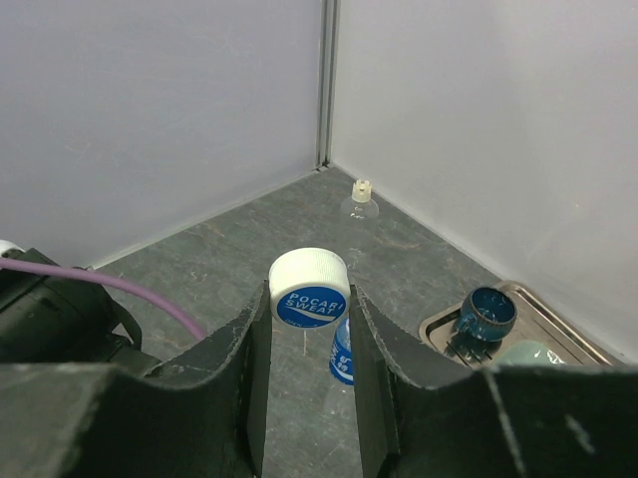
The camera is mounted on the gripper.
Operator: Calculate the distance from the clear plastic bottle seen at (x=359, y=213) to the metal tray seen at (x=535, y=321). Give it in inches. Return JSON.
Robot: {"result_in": 14.8}
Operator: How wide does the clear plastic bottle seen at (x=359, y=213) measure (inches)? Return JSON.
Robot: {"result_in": 2.7}
